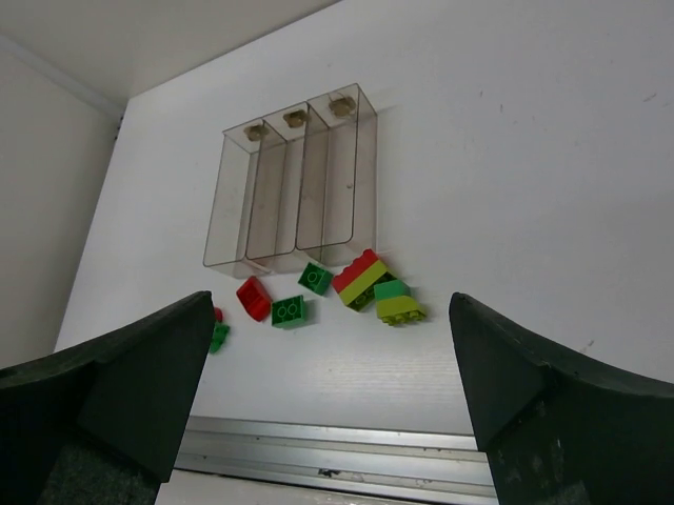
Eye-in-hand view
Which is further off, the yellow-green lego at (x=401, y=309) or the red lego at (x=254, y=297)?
The red lego is the farther one.

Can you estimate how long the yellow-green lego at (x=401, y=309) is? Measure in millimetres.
Maybe 48 mm.

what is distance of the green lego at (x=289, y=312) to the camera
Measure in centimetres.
Roughly 51.7 cm from the viewpoint.

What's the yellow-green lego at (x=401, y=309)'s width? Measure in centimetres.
2.9 cm

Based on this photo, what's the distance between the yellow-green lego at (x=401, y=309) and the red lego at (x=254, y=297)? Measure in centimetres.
My estimate is 21.7 cm.

